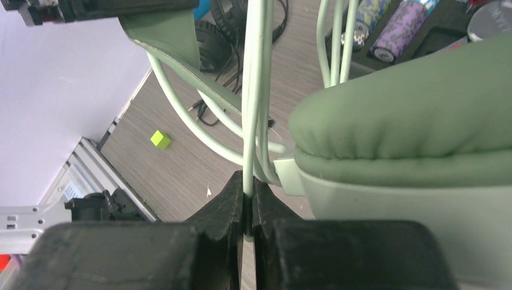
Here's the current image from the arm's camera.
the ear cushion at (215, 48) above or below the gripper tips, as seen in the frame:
Above
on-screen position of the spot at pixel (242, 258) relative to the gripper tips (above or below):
Below
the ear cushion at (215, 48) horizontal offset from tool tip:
Left 6.0 cm
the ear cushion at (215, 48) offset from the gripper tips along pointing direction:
34.3 cm
